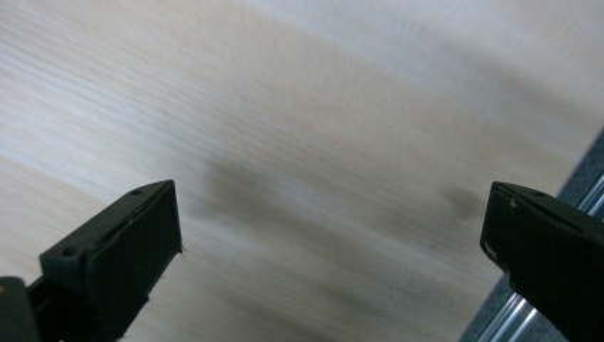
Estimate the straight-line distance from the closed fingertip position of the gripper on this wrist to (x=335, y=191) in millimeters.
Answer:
10

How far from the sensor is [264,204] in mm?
123

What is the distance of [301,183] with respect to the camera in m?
0.121

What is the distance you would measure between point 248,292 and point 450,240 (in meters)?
0.085

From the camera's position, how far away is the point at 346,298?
12.9 cm

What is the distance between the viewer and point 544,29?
0.353 ft

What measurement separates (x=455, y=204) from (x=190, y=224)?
0.346 feet

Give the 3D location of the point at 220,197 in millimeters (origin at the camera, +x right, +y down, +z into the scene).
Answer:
(-32, 11, 123)

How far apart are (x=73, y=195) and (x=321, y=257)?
0.105 meters

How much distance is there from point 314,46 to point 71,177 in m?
0.110

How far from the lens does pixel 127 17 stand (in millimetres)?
114

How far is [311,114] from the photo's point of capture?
11.6 centimetres

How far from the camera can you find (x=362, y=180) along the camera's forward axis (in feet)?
0.392

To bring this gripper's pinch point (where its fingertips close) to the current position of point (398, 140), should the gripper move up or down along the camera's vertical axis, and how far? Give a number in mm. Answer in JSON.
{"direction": "up", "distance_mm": 18}

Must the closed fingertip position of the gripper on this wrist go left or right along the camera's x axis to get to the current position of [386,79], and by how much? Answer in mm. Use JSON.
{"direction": "right", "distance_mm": 22}

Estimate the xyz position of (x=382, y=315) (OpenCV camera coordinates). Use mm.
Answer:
(34, 61, 130)

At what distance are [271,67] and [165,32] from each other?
0.136 ft

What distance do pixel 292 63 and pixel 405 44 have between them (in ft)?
0.134

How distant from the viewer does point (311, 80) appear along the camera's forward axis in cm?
11.4

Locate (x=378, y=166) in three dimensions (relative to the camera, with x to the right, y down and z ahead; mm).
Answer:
(29, -2, 118)

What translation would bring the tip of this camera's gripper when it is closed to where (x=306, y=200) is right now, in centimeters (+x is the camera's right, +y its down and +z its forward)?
(-0.7, 0.5, 0.9)

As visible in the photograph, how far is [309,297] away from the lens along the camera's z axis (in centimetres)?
12.9
